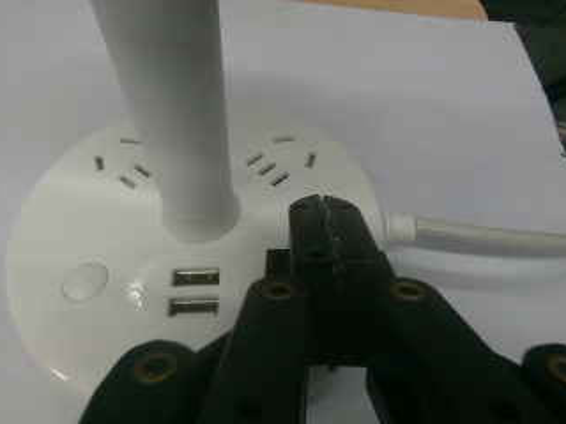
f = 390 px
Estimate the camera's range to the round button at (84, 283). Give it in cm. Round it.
That's 11 cm.
